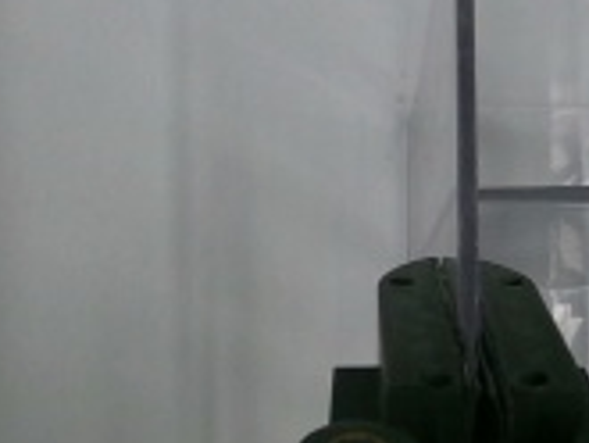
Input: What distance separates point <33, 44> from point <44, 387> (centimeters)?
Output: 6.8cm
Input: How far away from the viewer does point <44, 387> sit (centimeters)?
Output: 15.3cm
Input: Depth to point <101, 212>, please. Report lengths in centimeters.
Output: 16.2cm
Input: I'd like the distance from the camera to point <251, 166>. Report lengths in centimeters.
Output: 17.4cm
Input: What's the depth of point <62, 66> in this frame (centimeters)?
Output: 16.4cm
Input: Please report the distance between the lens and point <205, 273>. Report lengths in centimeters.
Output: 16.6cm
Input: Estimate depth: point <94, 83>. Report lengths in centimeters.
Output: 16.6cm
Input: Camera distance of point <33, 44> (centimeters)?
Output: 16.3cm
